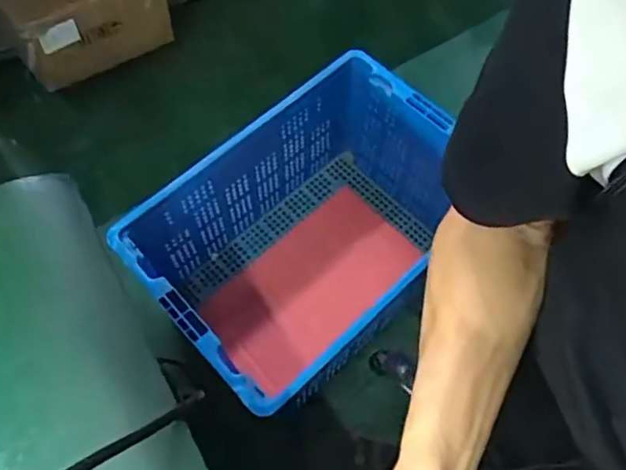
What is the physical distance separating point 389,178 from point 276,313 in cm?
38.5

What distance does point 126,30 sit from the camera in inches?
47.79

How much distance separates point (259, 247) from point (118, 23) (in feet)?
1.84

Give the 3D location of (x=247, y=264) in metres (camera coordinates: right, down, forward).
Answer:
(-0.144, 0.064, 1.236)

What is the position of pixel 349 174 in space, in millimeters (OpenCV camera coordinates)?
(85, -139, 1328)

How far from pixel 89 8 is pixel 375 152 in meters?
0.64

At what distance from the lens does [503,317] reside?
0.38 m

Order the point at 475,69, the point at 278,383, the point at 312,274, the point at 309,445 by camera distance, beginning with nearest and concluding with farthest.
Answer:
the point at 309,445, the point at 278,383, the point at 312,274, the point at 475,69

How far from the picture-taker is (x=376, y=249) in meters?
1.25

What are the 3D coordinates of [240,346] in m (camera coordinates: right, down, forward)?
(-0.151, 0.233, 1.180)

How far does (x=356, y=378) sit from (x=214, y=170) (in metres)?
0.47

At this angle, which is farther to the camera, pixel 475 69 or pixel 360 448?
pixel 475 69

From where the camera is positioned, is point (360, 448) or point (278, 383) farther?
point (278, 383)

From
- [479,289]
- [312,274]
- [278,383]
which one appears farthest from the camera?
[312,274]

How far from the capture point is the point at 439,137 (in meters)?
1.10

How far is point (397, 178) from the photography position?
120.4 centimetres

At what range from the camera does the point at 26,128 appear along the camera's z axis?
4.800 ft

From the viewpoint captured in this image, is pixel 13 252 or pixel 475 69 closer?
pixel 13 252

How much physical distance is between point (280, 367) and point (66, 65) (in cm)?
80.3

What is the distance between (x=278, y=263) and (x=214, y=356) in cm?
44.6

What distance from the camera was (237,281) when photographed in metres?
1.22

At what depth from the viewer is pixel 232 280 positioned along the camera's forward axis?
1.21 metres

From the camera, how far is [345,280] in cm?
124.0
